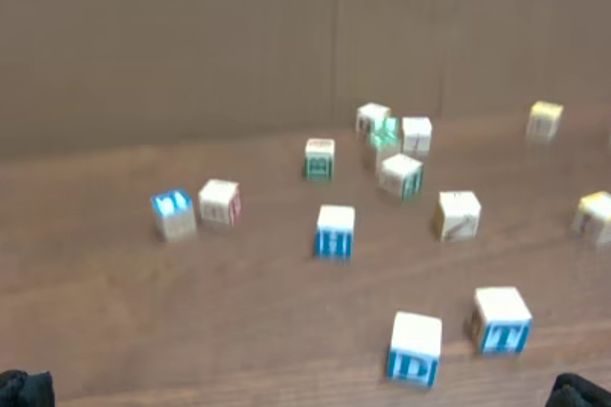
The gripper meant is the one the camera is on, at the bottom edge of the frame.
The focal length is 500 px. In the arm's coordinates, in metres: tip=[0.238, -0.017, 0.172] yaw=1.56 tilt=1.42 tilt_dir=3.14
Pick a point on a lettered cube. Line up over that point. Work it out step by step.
Lettered cube: pixel (418, 330)
Where the gripper would land: below the image
Offset right in the image ≈ 0.085 m
Offset up in the image ≈ 0.161 m
Image right, in the arm's axes = (cos(yaw), sin(yaw)) = (cos(1.56), sin(1.56)) = (0.011, 1.000)
Image up, in the arm's axes = (-sin(yaw), cos(yaw)) = (-1.000, 0.011)
Move = offset right × image right + offset up × image up = 0.085 × (0.011, 1.000) + 0.161 × (-1.000, 0.011) = (-0.160, 0.087) m
New position = tip + move = (0.238, -0.017) + (-0.160, 0.087) = (0.078, 0.070) m
Distance to move = √((-0.160)² + 0.087²) = 0.182 m
Lined up already (within 0.02 m)? 0.182 ≥ 0.02, so no
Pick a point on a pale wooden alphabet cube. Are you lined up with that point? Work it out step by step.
Pale wooden alphabet cube: pixel (221, 191)
Where the gripper would land: below the image
Offset right in the image ≈ -0.058 m
Offset up in the image ≈ 0.343 m
Image right, in the arm's axes = (cos(yaw), sin(yaw)) = (cos(1.56), sin(1.56)) = (0.011, 1.000)
Image up, in the arm's axes = (-sin(yaw), cos(yaw)) = (-1.000, 0.011)
Move = offset right × image right + offset up × image up = -0.058 × (0.011, 1.000) + 0.343 × (-1.000, 0.011) = (-0.344, -0.054) m
New position = tip + move = (0.238, -0.017) + (-0.344, -0.054) = (-0.106, -0.071) m
Distance to move = √((-0.344)² + (-0.054)²) = 0.348 m
Lined up (within 0.02 m)? 0.348 ≥ 0.02, so no
